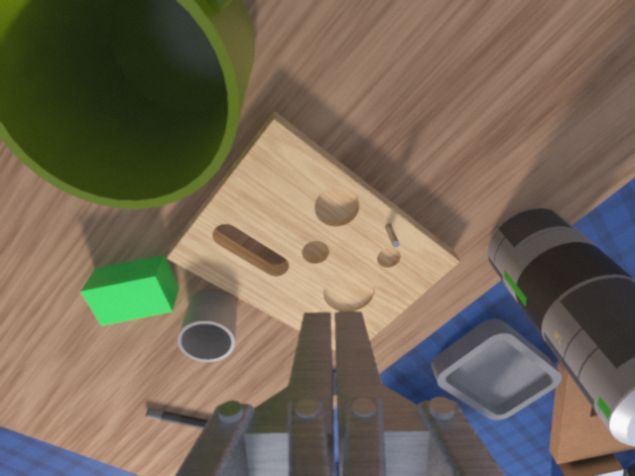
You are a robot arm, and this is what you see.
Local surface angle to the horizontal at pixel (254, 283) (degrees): 0 deg
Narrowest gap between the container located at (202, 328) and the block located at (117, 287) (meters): 0.009 metres
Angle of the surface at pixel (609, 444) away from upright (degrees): 90 deg
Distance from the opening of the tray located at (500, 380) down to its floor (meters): 0.009 metres
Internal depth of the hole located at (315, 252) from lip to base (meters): 0.008 metres
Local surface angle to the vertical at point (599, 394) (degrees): 0 deg
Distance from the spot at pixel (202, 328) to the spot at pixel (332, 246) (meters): 0.110 metres
